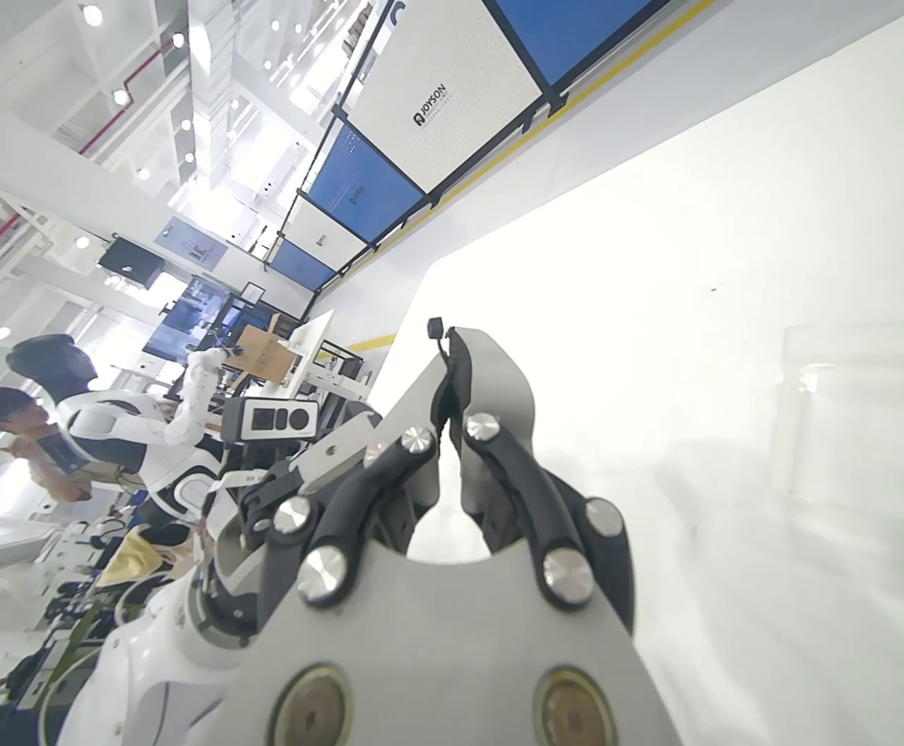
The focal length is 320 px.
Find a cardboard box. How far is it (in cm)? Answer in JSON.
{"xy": [265, 358], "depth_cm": 155.2}
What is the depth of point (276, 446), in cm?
23.7
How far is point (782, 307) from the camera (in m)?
0.22
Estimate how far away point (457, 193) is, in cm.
266.1
